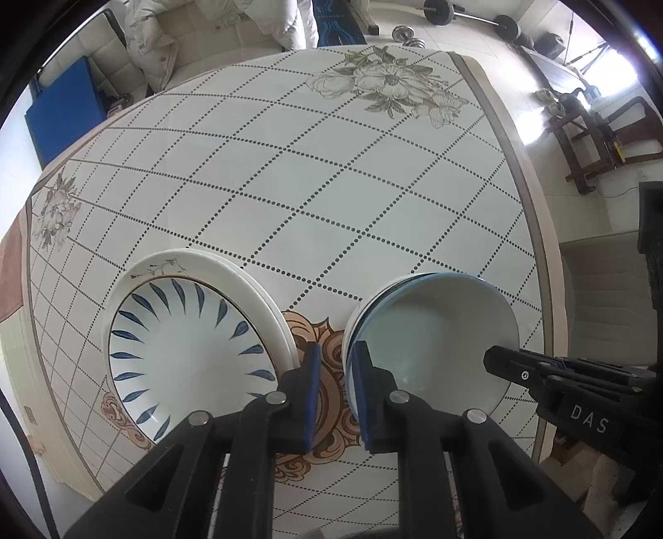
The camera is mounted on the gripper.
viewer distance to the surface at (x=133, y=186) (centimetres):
20.8
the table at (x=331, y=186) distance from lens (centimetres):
21.9
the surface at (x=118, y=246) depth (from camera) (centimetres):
20.8
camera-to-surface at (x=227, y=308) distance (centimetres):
18.1
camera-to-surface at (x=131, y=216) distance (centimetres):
20.9
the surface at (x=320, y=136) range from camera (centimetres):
21.8
